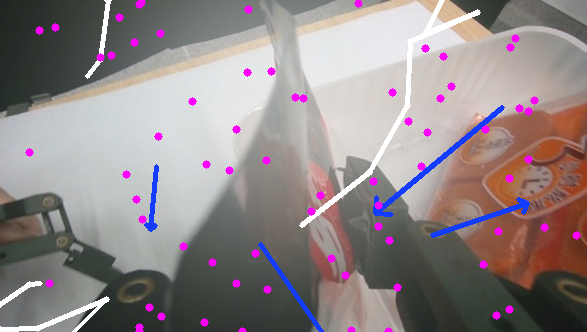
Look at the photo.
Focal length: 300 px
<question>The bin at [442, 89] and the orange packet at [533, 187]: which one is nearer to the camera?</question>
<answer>The orange packet</answer>
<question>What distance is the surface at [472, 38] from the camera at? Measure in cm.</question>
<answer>37.2 cm</answer>
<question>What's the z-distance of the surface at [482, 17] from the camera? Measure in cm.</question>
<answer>112.7 cm</answer>
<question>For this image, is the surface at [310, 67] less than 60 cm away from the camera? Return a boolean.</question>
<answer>True</answer>
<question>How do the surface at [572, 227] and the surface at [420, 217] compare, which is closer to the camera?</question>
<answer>The surface at [572, 227]</answer>
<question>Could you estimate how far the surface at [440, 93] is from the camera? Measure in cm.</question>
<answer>23.2 cm</answer>
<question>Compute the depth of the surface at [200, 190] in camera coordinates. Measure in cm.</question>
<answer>25.0 cm</answer>
